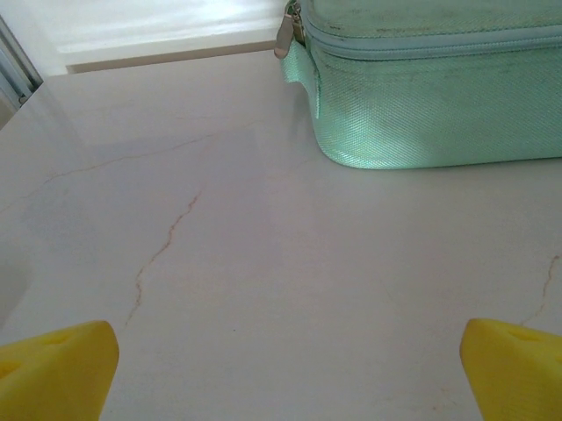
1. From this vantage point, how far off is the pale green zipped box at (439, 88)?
18.7 centimetres.
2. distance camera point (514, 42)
16.7 centimetres.
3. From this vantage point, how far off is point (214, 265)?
19.6 centimetres.
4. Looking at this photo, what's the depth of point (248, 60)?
36.8 centimetres.
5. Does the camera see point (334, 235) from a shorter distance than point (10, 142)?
Yes.
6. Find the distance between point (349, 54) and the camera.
18.4 centimetres.
